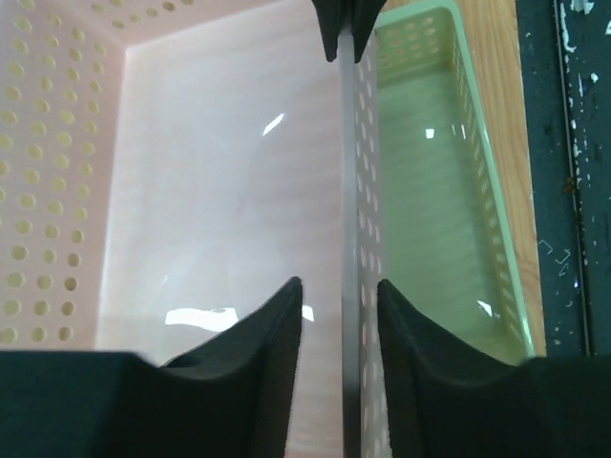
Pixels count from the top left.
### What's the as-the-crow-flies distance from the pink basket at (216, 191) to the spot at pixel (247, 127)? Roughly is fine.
45 mm

